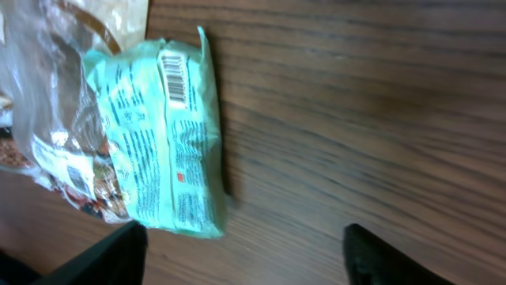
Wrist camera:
Give an estimate of the overall length of the green packet. In meters, please. 0.12 m
Tell me the distance between the camera and the green packet. In meters, please. 0.13 m
